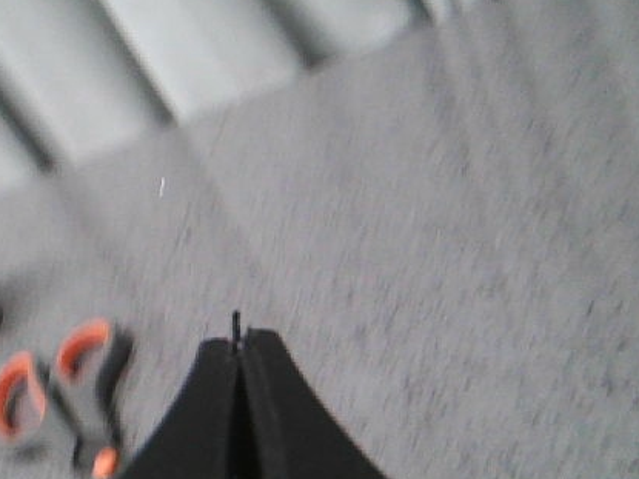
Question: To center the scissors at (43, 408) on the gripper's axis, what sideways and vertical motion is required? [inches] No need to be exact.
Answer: 4 in left, then 6 in down.

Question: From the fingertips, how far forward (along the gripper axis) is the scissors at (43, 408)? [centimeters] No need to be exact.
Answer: 20 cm.

